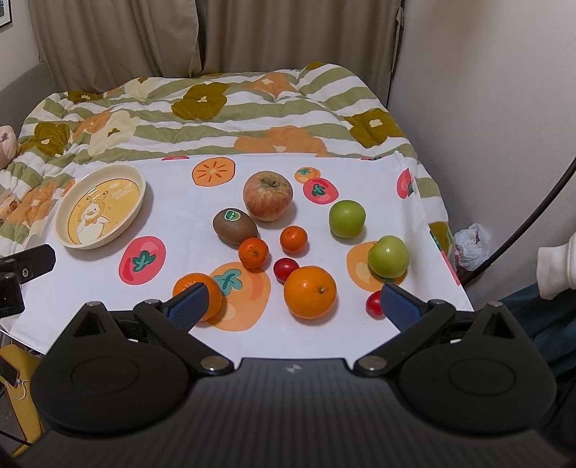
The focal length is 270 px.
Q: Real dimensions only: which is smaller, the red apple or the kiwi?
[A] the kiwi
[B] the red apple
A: A
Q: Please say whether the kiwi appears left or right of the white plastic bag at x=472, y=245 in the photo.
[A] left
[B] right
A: A
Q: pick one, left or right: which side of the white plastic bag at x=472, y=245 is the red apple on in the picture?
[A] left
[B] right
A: A
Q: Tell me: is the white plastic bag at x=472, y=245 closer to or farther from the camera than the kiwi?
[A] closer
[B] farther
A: B
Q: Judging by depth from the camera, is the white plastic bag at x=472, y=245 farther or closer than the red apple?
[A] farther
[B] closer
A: A
